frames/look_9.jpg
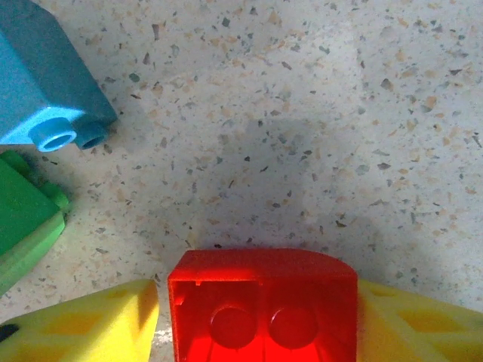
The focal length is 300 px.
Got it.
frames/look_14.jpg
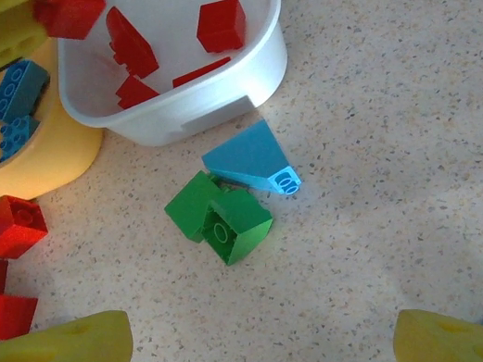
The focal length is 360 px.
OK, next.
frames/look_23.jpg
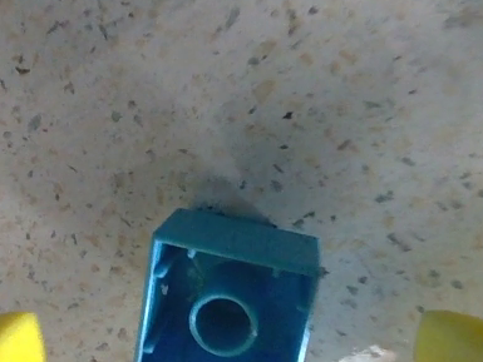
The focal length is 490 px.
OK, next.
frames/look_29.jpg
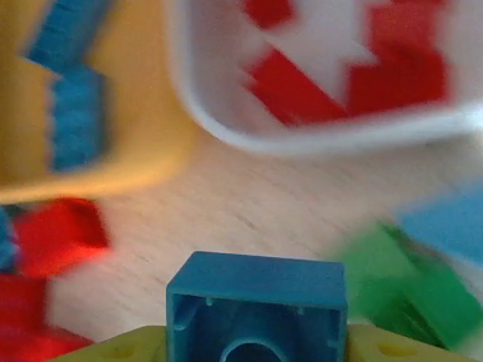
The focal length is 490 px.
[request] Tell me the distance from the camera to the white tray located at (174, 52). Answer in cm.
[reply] 21.8 centimeters
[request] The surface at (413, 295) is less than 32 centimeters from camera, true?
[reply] yep
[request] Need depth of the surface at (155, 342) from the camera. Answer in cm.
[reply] 8.2 centimeters
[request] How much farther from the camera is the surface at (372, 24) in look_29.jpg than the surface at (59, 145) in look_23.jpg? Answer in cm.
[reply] 9.2 centimeters
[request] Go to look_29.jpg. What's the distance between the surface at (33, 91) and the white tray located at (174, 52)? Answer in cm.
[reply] 15.7 centimeters
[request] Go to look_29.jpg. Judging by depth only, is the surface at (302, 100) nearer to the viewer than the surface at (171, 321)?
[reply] nope
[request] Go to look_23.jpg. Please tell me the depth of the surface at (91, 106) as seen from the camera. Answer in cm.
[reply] 11.2 centimeters
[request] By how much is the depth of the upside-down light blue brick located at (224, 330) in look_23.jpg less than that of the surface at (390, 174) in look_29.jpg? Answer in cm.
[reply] 13.7 centimeters
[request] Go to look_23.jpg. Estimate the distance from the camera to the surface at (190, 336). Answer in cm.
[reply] 10.7 centimeters
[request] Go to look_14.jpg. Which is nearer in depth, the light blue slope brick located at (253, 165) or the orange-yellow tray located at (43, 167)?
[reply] the light blue slope brick
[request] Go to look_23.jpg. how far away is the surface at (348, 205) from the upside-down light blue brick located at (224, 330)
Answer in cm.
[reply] 3.7 centimeters
